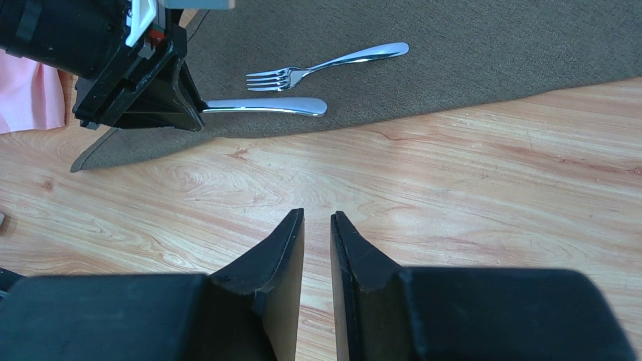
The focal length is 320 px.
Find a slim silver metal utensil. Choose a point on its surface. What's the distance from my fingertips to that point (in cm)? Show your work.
Where the fingertips would meet: pixel (315, 216), depth: about 14.9 cm
Slim silver metal utensil: pixel (311, 107), depth: about 30.5 cm
Ahead = object depth - fingertip depth = 30.5 - 14.9 = 15.6 cm
Right of the fingertips: about -0.5 cm
Down from the fingertips: about -8.5 cm
Straight-line distance = sqrt(ahead^2 + right^2 + down^2) = sqrt(15.6^2 + (-0.5)^2 + (-8.5)^2) = 17.8 cm
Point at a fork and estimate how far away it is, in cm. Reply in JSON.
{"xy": [275, 80], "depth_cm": 34.2}
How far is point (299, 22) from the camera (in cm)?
34.4
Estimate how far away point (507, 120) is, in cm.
29.3
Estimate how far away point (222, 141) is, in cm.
35.5
